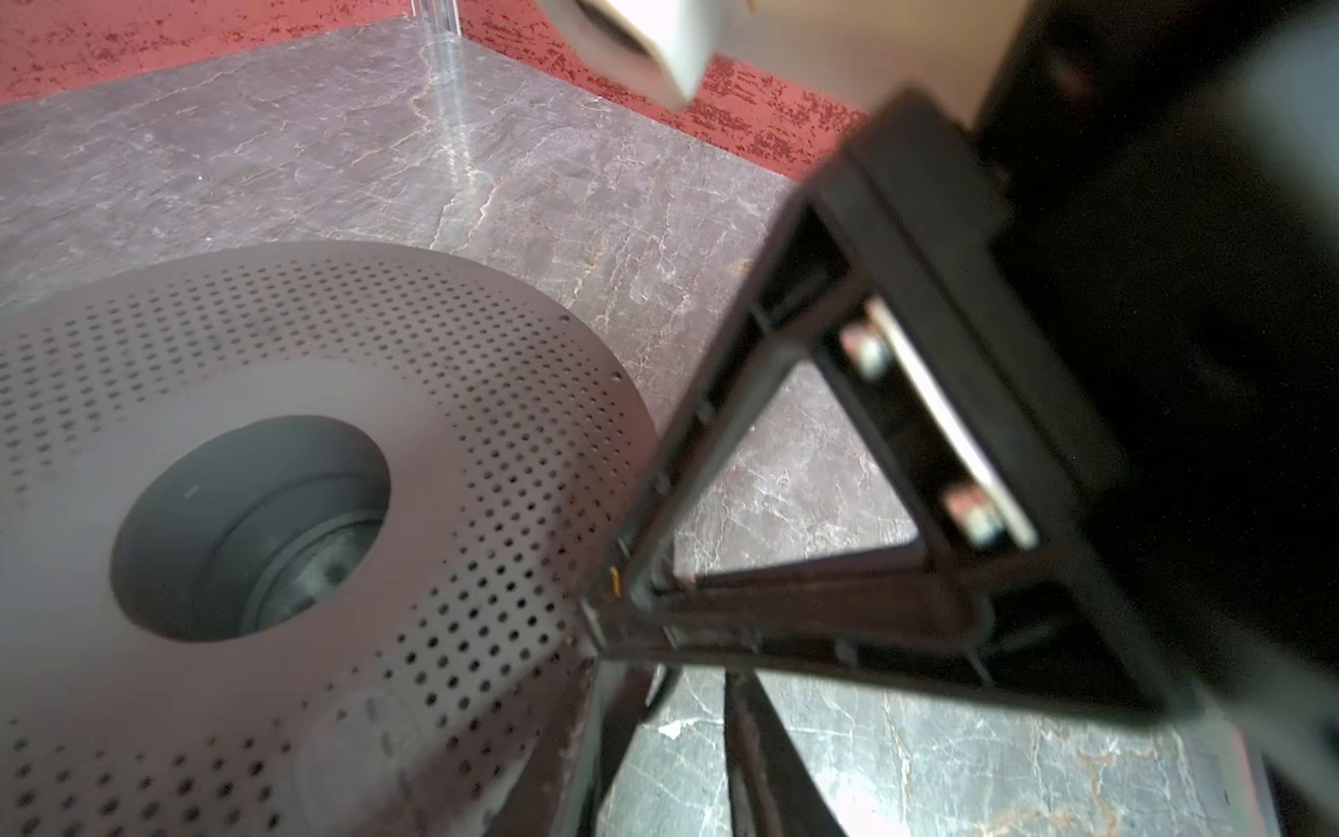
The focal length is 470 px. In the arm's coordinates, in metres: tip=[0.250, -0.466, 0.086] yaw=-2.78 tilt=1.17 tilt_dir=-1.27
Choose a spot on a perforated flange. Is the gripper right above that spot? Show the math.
Perforated flange: pixel (397, 751)
Where the gripper would land: (660, 688)
Gap right in the picture ~ -0.049 m
Gap up in the picture ~ -0.008 m
Picture right, in the arm's axes = (cos(yaw), sin(yaw)) = (cos(-2.78), sin(-2.78)) = (-0.935, -0.354)
Picture up, in the arm's axes = (-sin(yaw), cos(yaw)) = (0.354, -0.935)
Move = gap right * picture right + gap up * picture up = -0.049 * (-0.935, -0.354) + (-0.008) * (0.354, -0.935) = (0.043, 0.025) m
Target = tip + move = (0.250, -0.466) + (0.043, 0.025) = (0.293, -0.441) m
Distance to move = sqrt(0.043**2 + 0.025**2) = 0.050 m
Lined up (within 0.02 m)? 0.050 >= 0.02, so no
